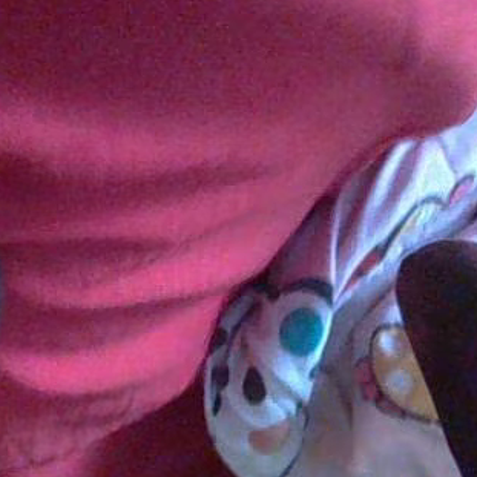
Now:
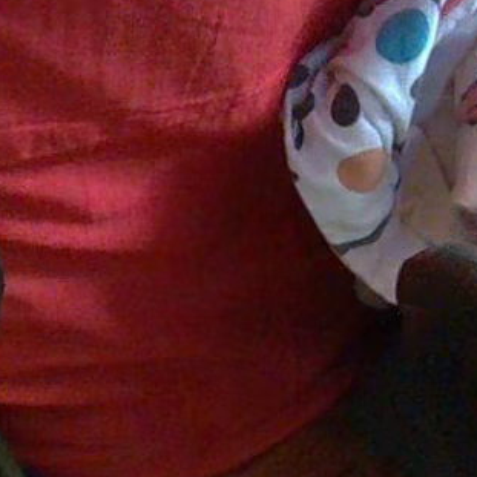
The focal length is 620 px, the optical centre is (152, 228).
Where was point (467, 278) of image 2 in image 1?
on the gripper
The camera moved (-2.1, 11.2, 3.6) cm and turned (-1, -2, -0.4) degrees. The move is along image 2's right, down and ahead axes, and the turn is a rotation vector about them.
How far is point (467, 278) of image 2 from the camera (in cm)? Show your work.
Same point in image 1: it moves with the camera, so can't triangulate
Depth by eye ≈ 8.6 cm
